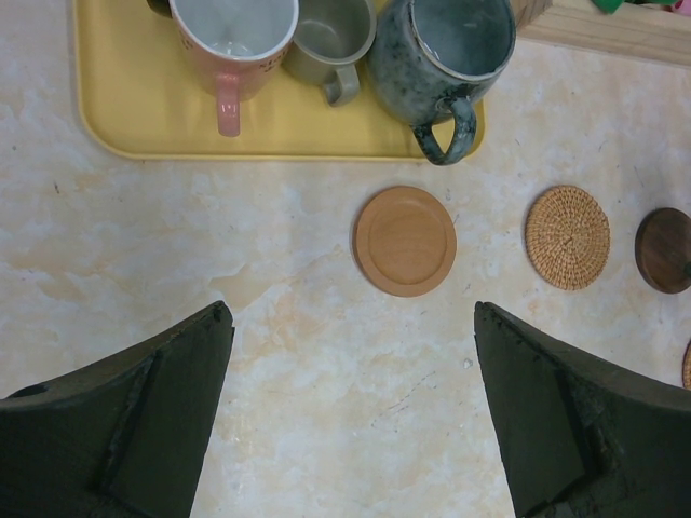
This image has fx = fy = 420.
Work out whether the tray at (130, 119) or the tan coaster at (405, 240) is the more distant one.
The tan coaster.
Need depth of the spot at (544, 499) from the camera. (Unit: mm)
94 mm.
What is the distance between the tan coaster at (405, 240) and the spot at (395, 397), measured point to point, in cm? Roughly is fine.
13 cm.
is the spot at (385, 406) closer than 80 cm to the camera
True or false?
True.
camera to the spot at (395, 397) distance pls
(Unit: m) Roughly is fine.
0.34 m.
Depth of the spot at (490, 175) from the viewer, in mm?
376 mm.
